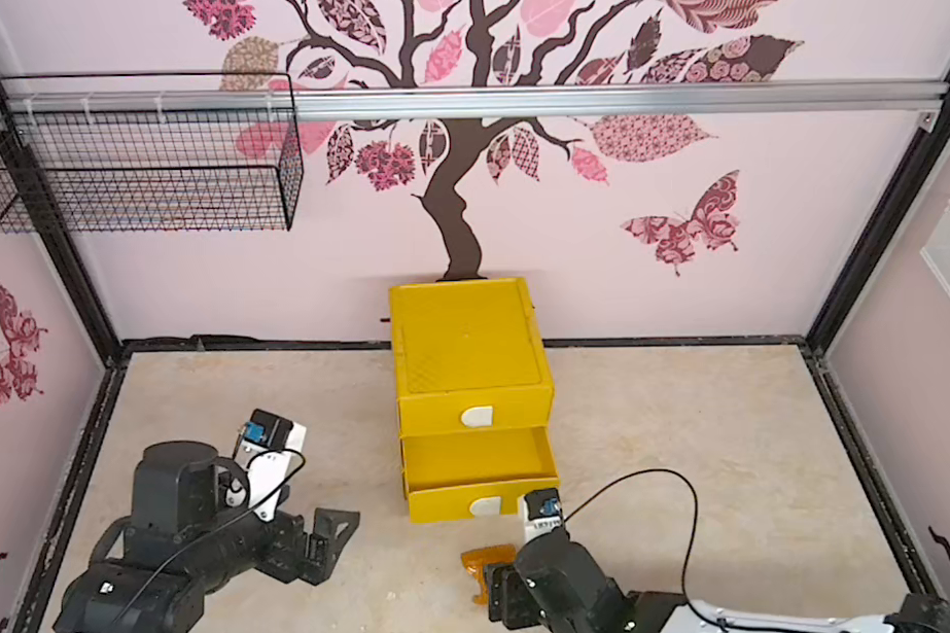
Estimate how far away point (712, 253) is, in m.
1.158
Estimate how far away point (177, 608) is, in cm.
52.9
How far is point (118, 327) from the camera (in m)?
1.257
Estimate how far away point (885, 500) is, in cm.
109.8
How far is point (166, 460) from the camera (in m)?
0.568
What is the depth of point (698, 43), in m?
0.916
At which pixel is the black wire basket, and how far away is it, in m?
(59, 154), 1.070 m
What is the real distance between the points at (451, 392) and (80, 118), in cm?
57.8
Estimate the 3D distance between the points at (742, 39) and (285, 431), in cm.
74.3
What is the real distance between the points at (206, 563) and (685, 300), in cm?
90.0
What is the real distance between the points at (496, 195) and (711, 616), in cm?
69.1
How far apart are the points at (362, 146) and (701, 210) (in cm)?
50.6
